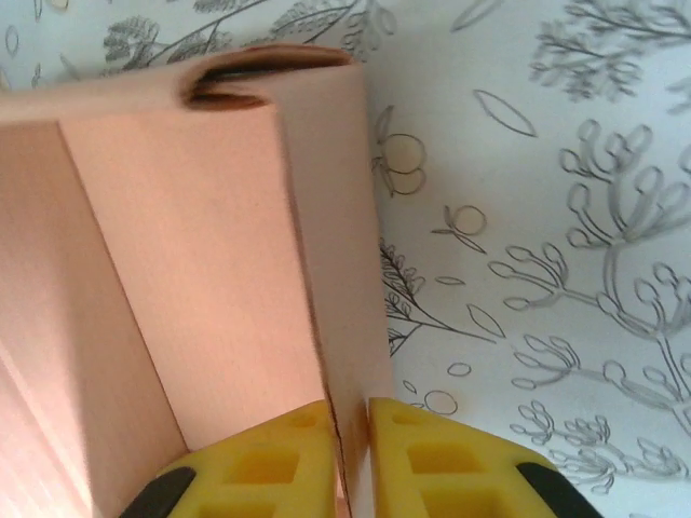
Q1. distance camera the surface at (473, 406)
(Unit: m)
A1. Depth: 0.113 metres.

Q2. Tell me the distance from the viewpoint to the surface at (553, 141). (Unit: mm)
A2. Looks like 79 millimetres.

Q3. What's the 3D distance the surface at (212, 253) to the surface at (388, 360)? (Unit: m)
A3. Best guess: 0.056 metres.

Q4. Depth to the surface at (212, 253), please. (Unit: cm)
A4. I'd say 11.7 centimetres.

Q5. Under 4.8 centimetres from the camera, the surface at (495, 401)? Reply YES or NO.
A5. NO

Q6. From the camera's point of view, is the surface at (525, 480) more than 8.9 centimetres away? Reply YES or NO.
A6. NO

